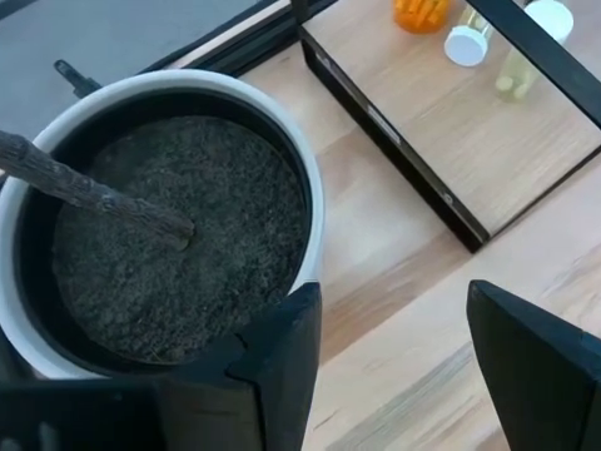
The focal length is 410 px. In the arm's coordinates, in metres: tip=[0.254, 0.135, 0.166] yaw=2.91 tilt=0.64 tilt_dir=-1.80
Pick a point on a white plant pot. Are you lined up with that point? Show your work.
White plant pot: at (59, 367)
Going straight down, the gripper lands at: (374, 330)
Error right in the image ≈ -0.119 m
Error up in the image ≈ -0.020 m
Image right, in the arm's axes = (cos(yaw), sin(yaw)) = (cos(2.91), sin(2.91)) = (-0.973, 0.230)
Image up, in the arm's axes = (-sin(yaw), cos(yaw)) = (-0.230, -0.973)
Move = error right * image right + error up * image up = -0.119 * (-0.973, 0.230) + (-0.020) * (-0.230, -0.973) = (0.120, -0.008) m
New position = tip + move = (0.254, 0.135) + (0.120, -0.008) = (0.374, 0.127) m
Distance to move = sqrt(0.120^2 + (-0.008)^2) = 0.120 m
Lined up (within 0.02 m)? 0.120 >= 0.02, so no
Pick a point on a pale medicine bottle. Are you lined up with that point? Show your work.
Pale medicine bottle: at (468, 38)
Going straight down, the gripper lands at: (374, 330)
Error right in the image ≈ 0.060 m
Error up in the image ≈ 0.174 m
Image right, in the arm's axes = (cos(yaw), sin(yaw)) = (cos(2.91), sin(2.91)) = (-0.973, 0.230)
Image up, in the arm's axes = (-sin(yaw), cos(yaw)) = (-0.230, -0.973)
Move = error right * image right + error up * image up = 0.060 * (-0.973, 0.230) + 0.174 * (-0.230, -0.973) = (-0.098, -0.156) m
New position = tip + move = (0.254, 0.135) + (-0.098, -0.156) = (0.156, -0.021) m
Distance to move = sqrt((-0.098)^2 + (-0.156)^2) = 0.184 m
Lined up (within 0.02 m)? 0.184 >= 0.02, so no
